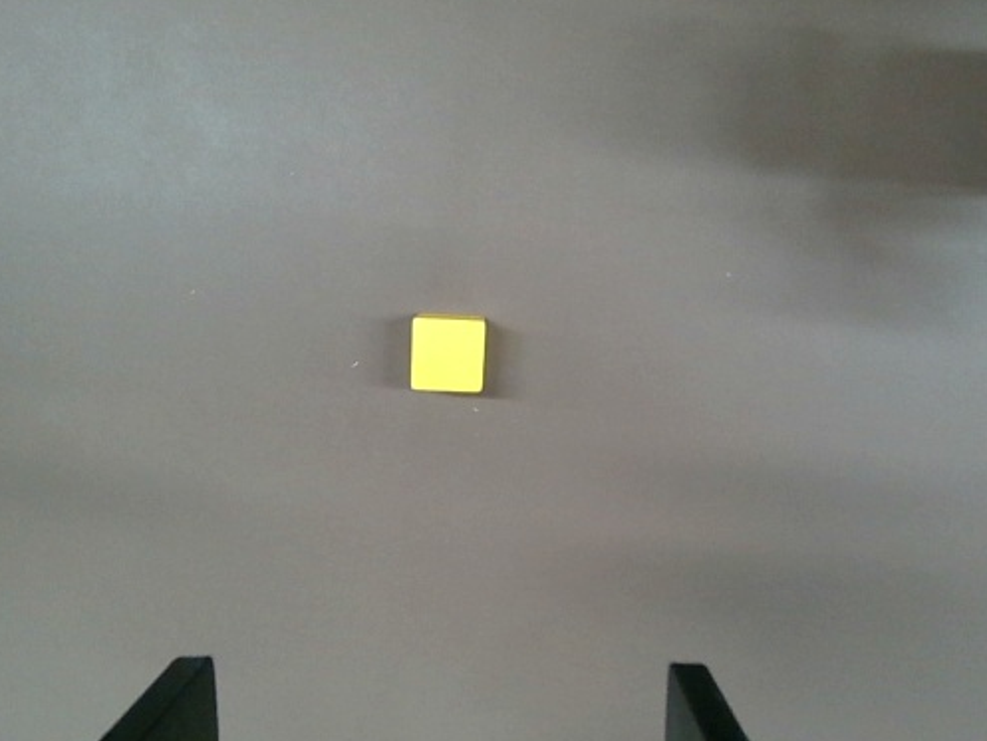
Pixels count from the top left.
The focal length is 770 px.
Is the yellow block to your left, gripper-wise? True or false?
True
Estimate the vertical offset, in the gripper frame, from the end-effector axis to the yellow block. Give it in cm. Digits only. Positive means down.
-5.7
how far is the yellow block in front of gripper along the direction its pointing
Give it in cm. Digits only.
37.0
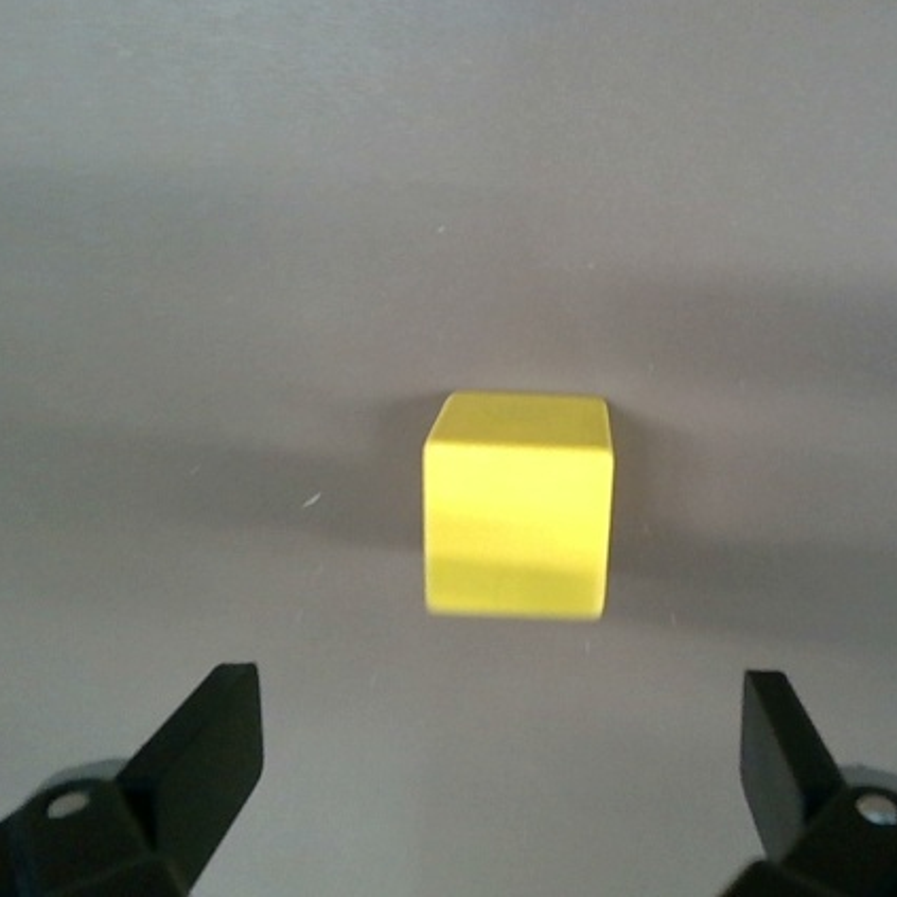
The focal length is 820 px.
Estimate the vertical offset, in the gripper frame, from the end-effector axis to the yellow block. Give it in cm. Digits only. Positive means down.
-3.5
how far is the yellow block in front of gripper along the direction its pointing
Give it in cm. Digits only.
5.4
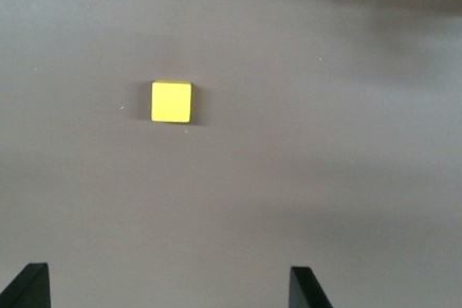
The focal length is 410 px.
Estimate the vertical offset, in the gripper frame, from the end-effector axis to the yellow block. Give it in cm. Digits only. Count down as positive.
-5.0
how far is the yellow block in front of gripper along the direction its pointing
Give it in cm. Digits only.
37.1
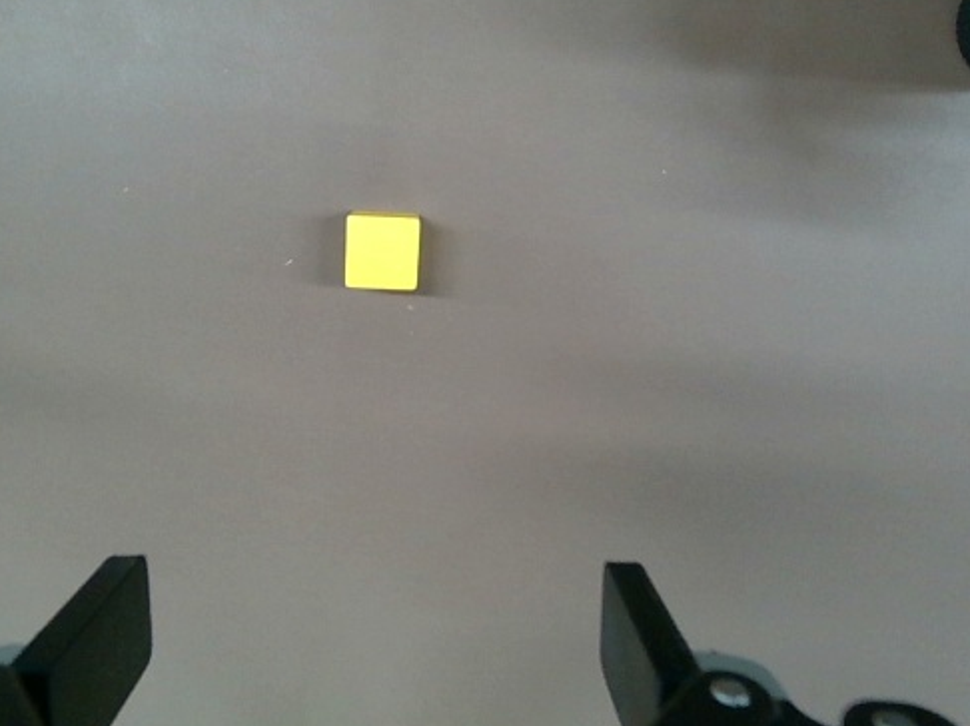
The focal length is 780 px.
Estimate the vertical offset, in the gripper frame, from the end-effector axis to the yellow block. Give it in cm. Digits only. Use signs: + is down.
-5.7
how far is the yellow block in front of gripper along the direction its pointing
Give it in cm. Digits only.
37.0
